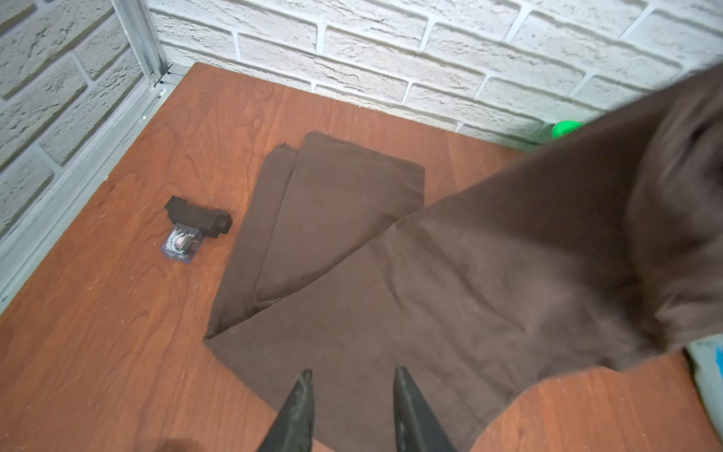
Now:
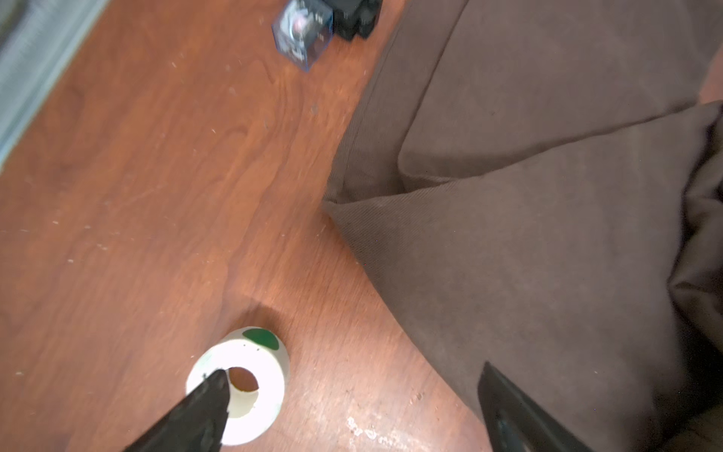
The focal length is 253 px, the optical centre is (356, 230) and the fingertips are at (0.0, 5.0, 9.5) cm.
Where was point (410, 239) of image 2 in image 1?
[258, 345]
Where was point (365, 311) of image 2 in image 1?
[255, 409]
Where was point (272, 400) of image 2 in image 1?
out of view
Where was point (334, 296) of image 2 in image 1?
[229, 407]
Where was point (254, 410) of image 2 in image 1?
out of view
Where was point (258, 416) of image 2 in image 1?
out of view
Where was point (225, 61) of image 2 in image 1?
[130, 274]
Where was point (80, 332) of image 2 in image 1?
out of view
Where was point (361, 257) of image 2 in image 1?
[231, 368]
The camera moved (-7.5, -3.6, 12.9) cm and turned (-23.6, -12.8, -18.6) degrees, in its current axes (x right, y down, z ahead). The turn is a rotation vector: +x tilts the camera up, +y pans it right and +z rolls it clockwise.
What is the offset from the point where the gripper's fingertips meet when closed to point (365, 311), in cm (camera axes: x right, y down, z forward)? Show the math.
Match in image 1: (255, 409)
Lens distortion: small
Corrected for the turn = (255, 409) rotated by (23.6, 12.8, 18.6) degrees = (300, 254)
Shift in x = 300 - 365 = -65 px
Pixels from centre = 300 - 356 = -56 px
Depth = (focal length · move right - pixels from centre · move ahead) / shift = (253 · (-7.5) - (-56) · 12.9) / (-65) = (-1897.5 - (-722.4)) / (-65) = -1175.1 / (-65) = 18.1 cm
Right of the camera ≈ 0.6 cm
Down from the camera ≈ 5.5 cm
Offset = (right, down, depth) - fingertips = (0.6, 5.5, 18.1) - (0.0, 5.0, 9.5) = (0.6, 0.5, 8.6) cm
Between the fingers? no
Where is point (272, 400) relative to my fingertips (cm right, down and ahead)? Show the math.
Match in image 1: out of view, so can't triangulate
Depth ≈ 14.4 cm
Right of the camera ≈ -4.8 cm
Down from the camera ≈ 9.1 cm
Offset = (right, down, depth) - fingertips = (-4.8, 9.1, 14.4) - (0.0, 5.0, 9.5) = (-4.8, 4.1, 4.9) cm
Between the fingers? no
